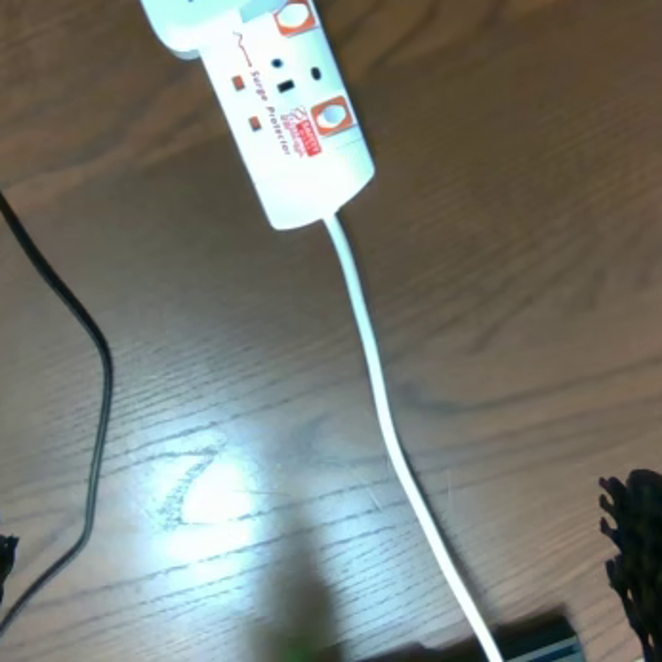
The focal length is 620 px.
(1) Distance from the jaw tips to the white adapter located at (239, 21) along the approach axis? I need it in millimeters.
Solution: 252 mm
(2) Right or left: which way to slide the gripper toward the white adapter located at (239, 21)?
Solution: left
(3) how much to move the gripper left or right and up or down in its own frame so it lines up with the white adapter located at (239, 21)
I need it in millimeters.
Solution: left: 22 mm, up: 77 mm
